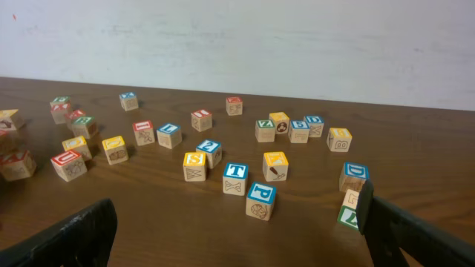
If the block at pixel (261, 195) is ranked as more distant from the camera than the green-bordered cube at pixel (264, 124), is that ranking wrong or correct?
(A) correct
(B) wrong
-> (B) wrong
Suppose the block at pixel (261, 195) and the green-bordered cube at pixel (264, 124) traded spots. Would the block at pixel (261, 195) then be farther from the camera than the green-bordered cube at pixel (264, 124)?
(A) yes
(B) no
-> (A) yes
